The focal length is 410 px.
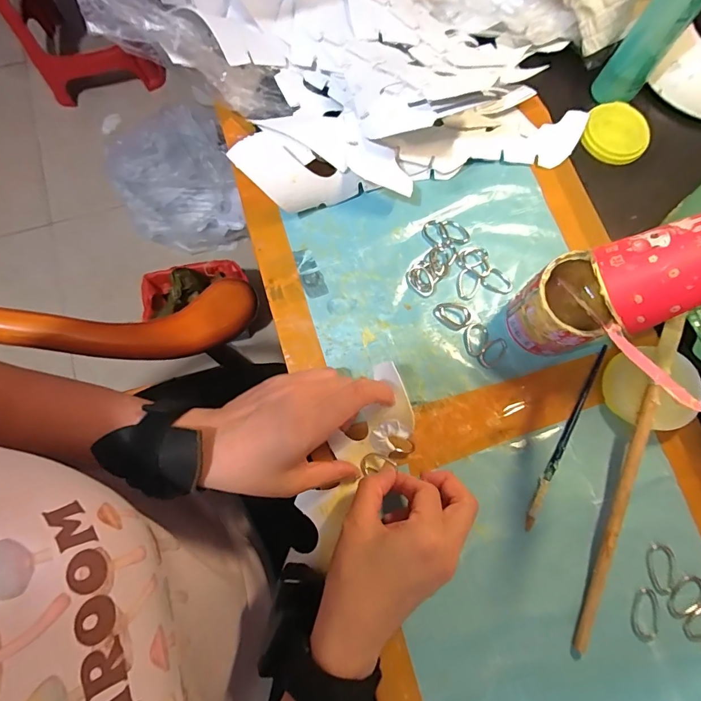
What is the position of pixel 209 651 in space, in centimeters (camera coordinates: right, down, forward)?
(-9.7, 20.8, 28.5)

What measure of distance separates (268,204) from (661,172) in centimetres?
38.0

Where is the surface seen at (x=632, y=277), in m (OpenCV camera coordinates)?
(0.180, -0.047, 0.259)

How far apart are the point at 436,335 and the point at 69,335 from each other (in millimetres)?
356

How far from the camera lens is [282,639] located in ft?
0.90

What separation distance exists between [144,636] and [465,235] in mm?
366

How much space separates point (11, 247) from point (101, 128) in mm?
459

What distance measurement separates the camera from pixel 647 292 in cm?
25.7

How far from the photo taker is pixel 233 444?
274mm

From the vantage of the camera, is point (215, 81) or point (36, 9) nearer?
point (215, 81)

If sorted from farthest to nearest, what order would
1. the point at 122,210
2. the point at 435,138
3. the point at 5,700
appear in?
the point at 122,210 → the point at 435,138 → the point at 5,700

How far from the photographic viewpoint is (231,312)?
0.47 metres

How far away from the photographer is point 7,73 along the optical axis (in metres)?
1.26

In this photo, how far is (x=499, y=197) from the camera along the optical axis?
38.4cm

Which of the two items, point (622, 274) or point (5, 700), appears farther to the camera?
point (622, 274)

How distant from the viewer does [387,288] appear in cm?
36.7

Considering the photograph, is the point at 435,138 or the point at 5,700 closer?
the point at 5,700

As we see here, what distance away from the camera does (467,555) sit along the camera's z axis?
317 millimetres

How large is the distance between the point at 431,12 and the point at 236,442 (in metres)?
0.45

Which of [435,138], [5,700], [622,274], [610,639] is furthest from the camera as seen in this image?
[435,138]

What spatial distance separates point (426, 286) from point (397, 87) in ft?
0.55

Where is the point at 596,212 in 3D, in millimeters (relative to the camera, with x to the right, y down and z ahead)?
(237, -132, 390)

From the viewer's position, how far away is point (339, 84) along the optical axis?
0.39 metres
